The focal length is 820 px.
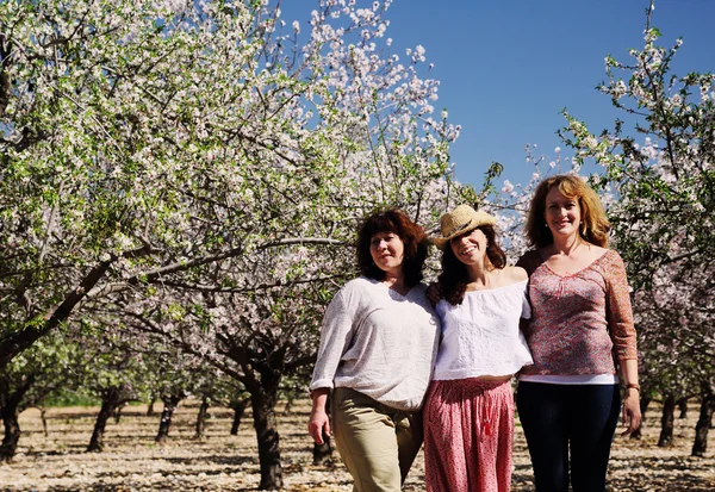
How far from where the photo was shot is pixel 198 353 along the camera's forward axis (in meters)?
13.9

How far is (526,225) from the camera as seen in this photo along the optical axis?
4215 mm

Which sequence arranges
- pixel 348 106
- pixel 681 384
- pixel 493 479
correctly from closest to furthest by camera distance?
pixel 493 479 < pixel 348 106 < pixel 681 384

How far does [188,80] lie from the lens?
7.78m

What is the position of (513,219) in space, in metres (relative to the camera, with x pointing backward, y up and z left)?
(-14.46, 0.46, -2.74)

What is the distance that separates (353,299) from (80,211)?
327 cm

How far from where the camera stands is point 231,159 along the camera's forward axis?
7.29 metres

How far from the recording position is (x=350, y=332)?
4.12 m

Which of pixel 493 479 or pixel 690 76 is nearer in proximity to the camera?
pixel 493 479

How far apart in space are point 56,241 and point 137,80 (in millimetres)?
1701

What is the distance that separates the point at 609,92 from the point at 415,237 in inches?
181

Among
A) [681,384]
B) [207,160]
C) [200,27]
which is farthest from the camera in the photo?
[681,384]

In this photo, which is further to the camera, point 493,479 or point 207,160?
point 207,160

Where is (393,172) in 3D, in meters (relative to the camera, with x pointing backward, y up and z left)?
(-8.91, 0.80, -0.40)

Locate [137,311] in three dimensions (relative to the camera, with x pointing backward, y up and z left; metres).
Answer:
(-11.62, -0.93, 3.11)

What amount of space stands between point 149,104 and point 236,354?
7.92 m

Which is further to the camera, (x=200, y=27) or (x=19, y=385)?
(x=19, y=385)

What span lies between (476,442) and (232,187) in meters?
3.77

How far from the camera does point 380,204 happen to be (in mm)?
8180

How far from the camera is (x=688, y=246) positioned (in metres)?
8.07

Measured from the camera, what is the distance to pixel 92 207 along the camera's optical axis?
276 inches

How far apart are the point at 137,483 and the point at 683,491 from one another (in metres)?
10.7

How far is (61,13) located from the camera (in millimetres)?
7844
